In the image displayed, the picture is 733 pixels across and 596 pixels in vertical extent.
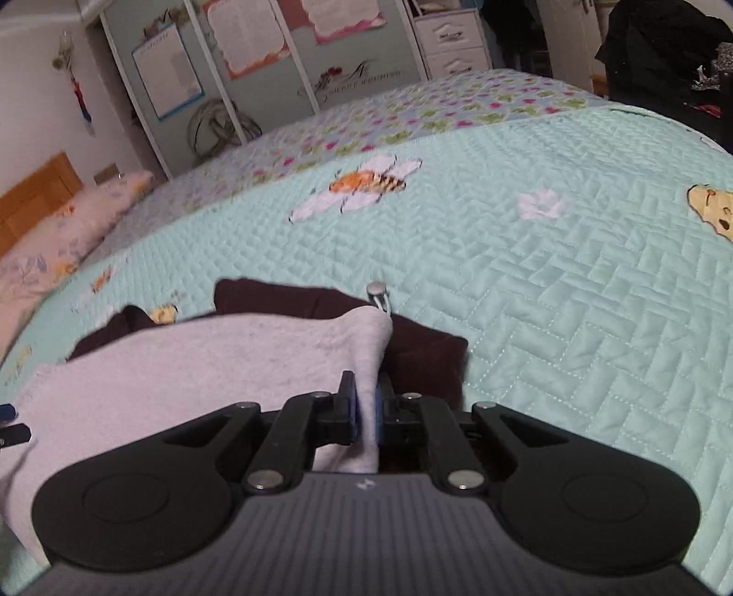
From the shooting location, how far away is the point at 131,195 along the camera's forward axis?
3.922 ft

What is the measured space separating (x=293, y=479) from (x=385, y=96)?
1199 millimetres

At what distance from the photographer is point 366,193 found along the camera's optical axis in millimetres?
389

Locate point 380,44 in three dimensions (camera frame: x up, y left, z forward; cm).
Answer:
(147.1, -8.5, 158.0)

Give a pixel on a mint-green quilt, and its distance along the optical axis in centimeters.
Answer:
(527, 256), 22.1 centimeters

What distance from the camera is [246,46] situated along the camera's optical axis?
61.81 inches

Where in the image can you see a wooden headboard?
(33,197)

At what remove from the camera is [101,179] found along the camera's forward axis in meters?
1.638

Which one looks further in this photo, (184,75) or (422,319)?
(184,75)

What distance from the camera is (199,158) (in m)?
2.057

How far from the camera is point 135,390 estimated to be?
0.635ft

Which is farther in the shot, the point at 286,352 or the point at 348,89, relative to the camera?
the point at 348,89

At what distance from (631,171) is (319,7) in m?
2.015

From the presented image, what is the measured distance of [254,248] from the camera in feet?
1.241

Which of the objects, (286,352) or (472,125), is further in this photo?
(472,125)

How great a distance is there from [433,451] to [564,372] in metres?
0.120

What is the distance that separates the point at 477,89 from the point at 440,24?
4.039 ft

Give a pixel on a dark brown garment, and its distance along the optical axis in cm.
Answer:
(425, 352), 15.3 cm

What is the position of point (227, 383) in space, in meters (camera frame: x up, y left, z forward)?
(-0.048, 0.078, 0.178)

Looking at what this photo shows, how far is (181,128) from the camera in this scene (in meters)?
1.899
